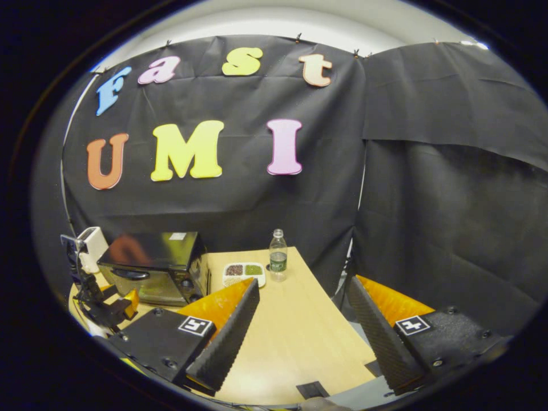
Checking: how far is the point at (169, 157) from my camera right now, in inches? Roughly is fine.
~29 in
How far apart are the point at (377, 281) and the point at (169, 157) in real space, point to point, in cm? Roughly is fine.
~126 cm
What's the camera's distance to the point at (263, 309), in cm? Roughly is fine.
~47 cm
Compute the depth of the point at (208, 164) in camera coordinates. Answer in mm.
~784 mm
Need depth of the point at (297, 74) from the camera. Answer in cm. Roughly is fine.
~72 cm
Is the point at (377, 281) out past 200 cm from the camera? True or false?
false
